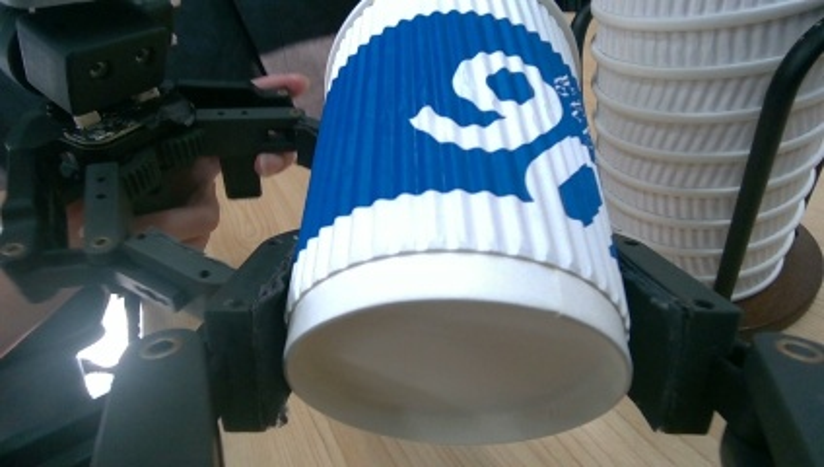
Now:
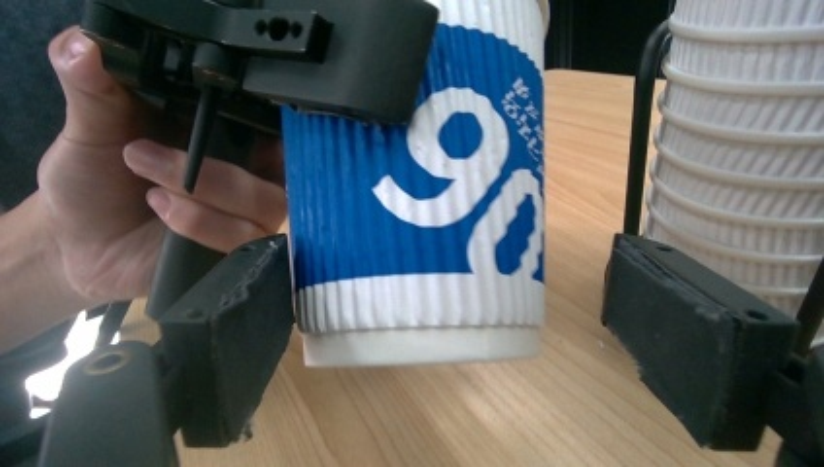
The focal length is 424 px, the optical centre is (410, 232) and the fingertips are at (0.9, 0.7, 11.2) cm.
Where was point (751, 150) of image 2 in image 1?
[661, 129]
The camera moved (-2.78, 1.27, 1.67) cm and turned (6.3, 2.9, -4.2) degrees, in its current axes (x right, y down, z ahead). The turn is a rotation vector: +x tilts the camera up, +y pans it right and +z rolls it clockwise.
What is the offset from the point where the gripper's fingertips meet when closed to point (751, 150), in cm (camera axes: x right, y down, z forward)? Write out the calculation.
Same point in image 1: (661, 129)
Lens distortion: small
Corrected for the turn = (661, 129) rotated by (-6.3, -2.9, 4.2) degrees = (634, 196)
Parallax in x = 634 − 751 = -117 px
Pixels from centre = 634 − 410 = 224 px
Depth = (focal length × move right − pixels from centre × move ahead) / parallax = (424 × (-2.78) − 224 × 1.67) / (-117) = (-1178.72 − 374.08) / (-117) = -1552.8 / (-117) = 13.3 cm
Right of the camera = (x − centre x) × depth / focal length = (751 − 410) × 13.3 / 424 = 10.7 cm
Down from the camera = (y − centre y) × depth / focal length = (150 − 232) × 13.3 / 424 = -2.6 cm
From the fingertips = (right, down, depth) − fingertips = (10.7, -2.6, 13.3) − (0.9, 0.7, 11.2) = (9.8, -3.3, 2.1) cm
Between the fingers? no
